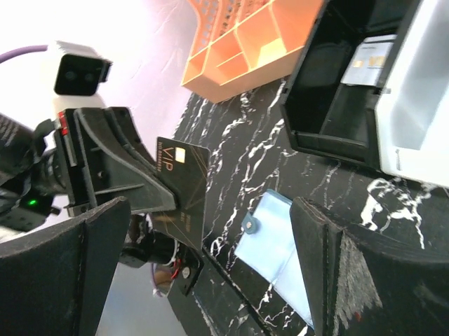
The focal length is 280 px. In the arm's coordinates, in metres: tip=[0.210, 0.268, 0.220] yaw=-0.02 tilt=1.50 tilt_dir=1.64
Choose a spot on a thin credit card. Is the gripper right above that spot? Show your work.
Thin credit card: at (183, 162)
Spot straight below the gripper: (382, 260)
Gap right in the picture ~ -0.046 m
Gap up in the picture ~ 0.054 m
Picture right, in the arm's axes = (cos(yaw), sin(yaw)) = (cos(-0.02), sin(-0.02)) = (1.000, -0.020)
Picture up, in the arm's axes = (-sin(yaw), cos(yaw)) = (0.020, 1.000)
Move = gap right * picture right + gap up * picture up = -0.046 * (1.000, -0.020) + 0.054 * (0.020, 1.000) = (-0.045, 0.055) m
Goal = tip + move = (0.210, 0.268) + (-0.045, 0.055) = (0.165, 0.323) m
Length of the move = sqrt((-0.045)**2 + 0.055**2) = 0.071 m
Lined up (within 0.02 m)? 0.071 >= 0.02, so no
